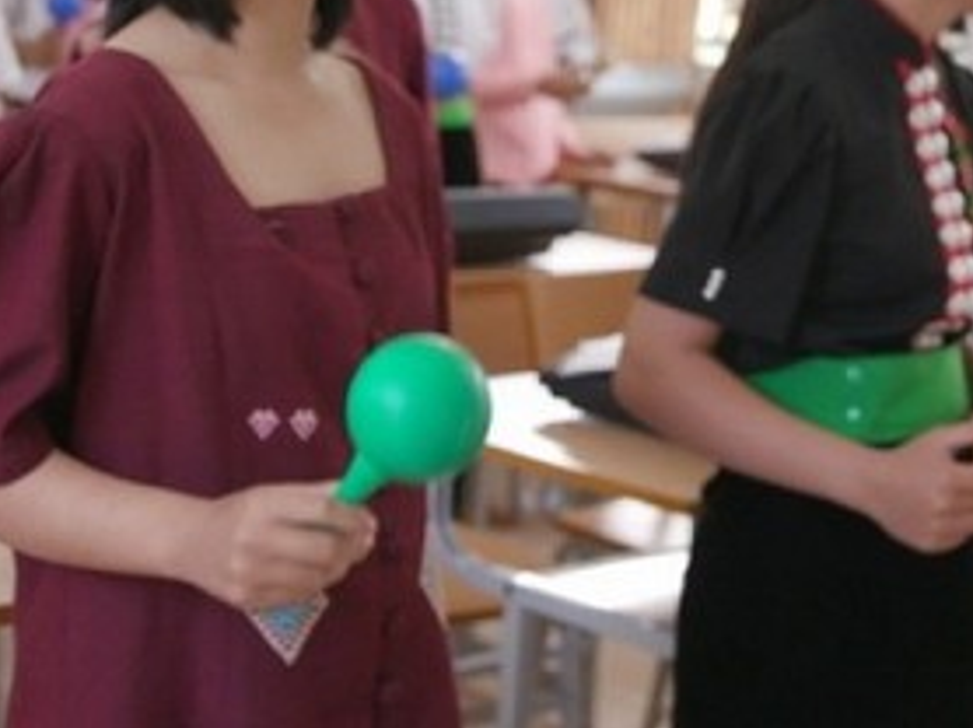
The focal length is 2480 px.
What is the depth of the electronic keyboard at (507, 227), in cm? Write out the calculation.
Edge pixels: (449, 227), (584, 222)
Physical span: about 21.7 cm
Span in pixels = sqrt((584 - 449)^2 + (227 - 222)^2) = 135 px
Distance = focal length * physical span / span in pixels = 2480 * 21.7 / 135 = 398.6 cm
